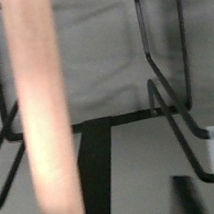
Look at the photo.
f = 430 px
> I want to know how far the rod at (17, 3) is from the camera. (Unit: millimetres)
Close to 102 mm.
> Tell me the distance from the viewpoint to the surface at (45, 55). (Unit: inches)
That's 4.2 in.
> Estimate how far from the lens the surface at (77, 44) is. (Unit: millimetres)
290 mm, roughly.
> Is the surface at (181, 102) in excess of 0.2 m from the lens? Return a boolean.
true
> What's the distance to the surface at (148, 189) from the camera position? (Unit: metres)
It's 0.325 m away.
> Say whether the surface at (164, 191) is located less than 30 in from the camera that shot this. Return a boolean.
true
